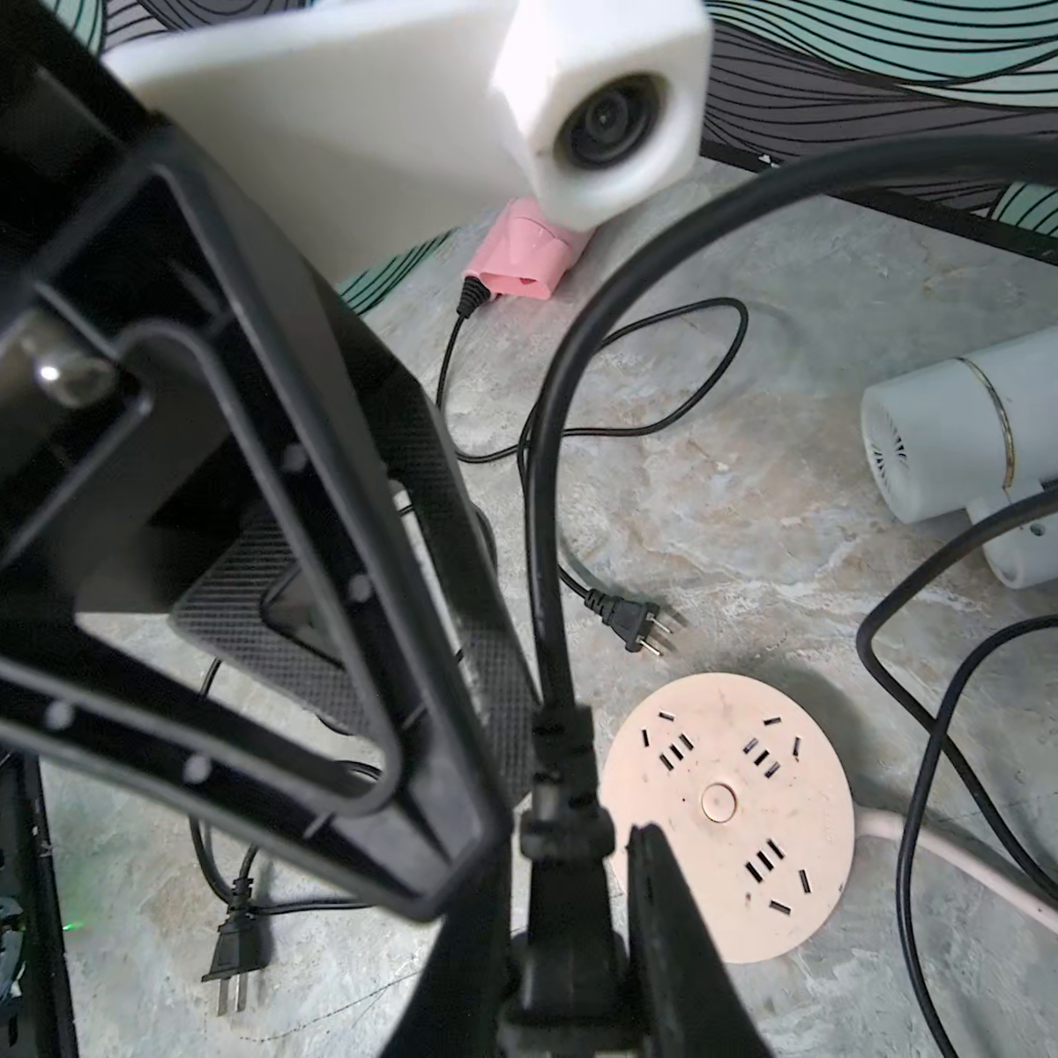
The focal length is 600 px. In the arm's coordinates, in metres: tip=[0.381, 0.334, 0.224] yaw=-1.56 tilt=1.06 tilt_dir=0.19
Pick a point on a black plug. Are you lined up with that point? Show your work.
Black plug: pixel (561, 853)
Going straight down, the gripper lands at: (562, 862)
Error right in the image: about 0.003 m
Error up in the image: about 0.000 m
Image right, in the arm's axes = (cos(yaw), sin(yaw)) = (cos(-1.56), sin(-1.56)) = (0.011, -1.000)
Image up, in the arm's axes = (-sin(yaw), cos(yaw)) = (1.000, 0.011)
Move = error right * image right + error up * image up = 0.003 * (0.011, -1.000) + 0.000 * (1.000, 0.011) = (0.000, -0.003) m
Target = tip + move = (0.381, 0.334) + (0.000, -0.003) = (0.381, 0.331) m
Length of the move = sqrt(0.000^2 + (-0.003)^2) = 0.003 m
Lined up (within 0.02 m)? 0.003 < 0.02, so yes
